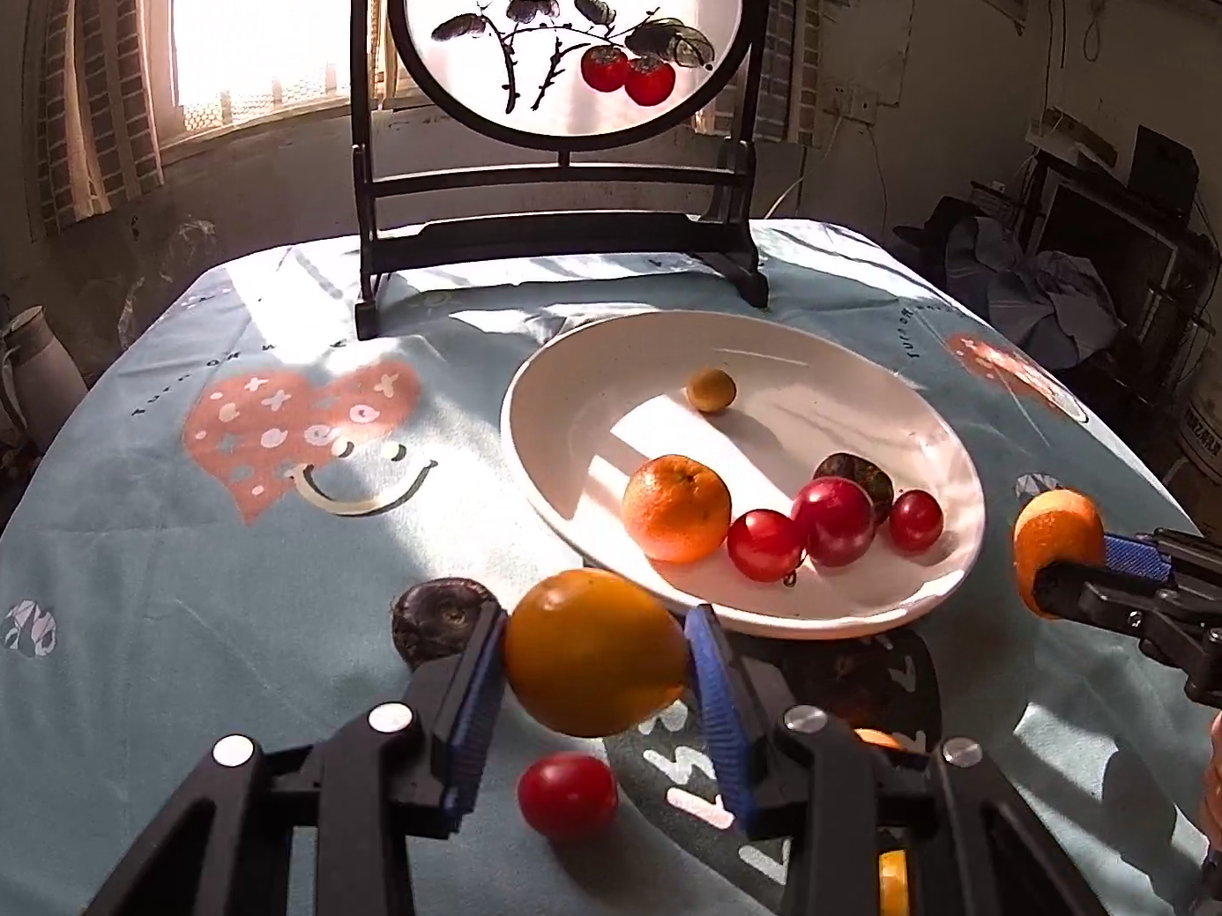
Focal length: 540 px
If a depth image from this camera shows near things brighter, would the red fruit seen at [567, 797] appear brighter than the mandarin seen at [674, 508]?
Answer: yes
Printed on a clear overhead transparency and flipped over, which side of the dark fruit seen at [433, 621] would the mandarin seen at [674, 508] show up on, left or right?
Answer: left
